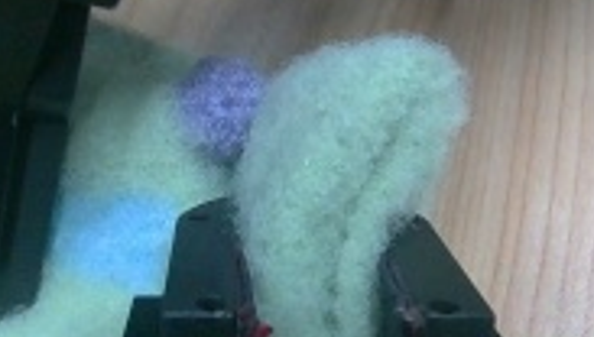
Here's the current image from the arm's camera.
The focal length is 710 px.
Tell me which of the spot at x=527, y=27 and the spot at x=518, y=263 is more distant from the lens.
I'd go with the spot at x=527, y=27.
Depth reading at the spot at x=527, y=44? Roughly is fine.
The spot at x=527, y=44 sits about 6 inches away.
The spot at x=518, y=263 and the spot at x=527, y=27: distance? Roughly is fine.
2 inches or so.
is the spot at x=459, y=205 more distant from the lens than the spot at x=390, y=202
Yep
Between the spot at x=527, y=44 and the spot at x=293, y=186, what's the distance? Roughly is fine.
4 inches
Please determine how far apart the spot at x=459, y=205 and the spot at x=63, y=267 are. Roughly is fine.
Somewhere around 3 inches.
